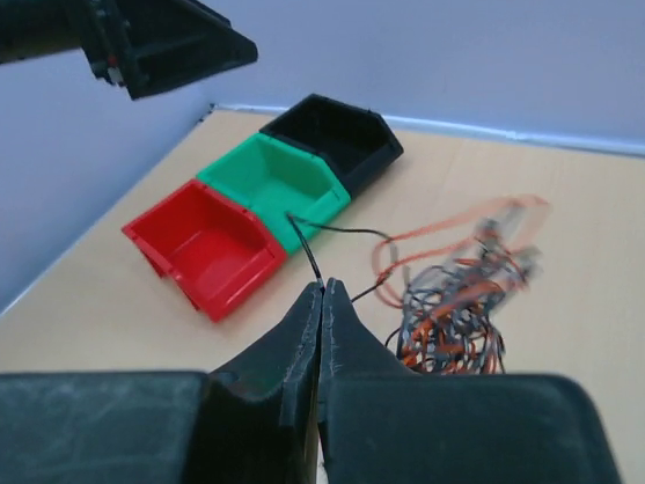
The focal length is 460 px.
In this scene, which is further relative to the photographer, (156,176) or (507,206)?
(156,176)

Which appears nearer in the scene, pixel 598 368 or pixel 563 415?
pixel 563 415

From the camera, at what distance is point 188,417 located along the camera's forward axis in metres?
0.033

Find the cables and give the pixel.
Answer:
(461,300)

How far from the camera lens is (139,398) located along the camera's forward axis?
0.111ft

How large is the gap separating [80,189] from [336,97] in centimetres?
46.2

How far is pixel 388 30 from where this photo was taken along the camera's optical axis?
684 mm

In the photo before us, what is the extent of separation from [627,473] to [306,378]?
419 millimetres

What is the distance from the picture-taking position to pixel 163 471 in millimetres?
31

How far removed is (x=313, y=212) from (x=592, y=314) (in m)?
0.338

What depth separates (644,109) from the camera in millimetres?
583

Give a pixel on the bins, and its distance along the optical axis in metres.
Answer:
[276, 184], 0.713 metres

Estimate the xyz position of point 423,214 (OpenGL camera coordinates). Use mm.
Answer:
(136, 37, -610)

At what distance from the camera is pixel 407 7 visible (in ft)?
2.108

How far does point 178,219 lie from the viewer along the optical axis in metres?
0.631

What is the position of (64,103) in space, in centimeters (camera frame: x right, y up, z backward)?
(-39.2, 21.0, -70.2)

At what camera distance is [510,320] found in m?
0.480

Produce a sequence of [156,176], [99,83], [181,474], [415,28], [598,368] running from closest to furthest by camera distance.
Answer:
[181,474] < [598,368] < [415,28] < [99,83] < [156,176]

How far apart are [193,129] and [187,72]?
2.120ft
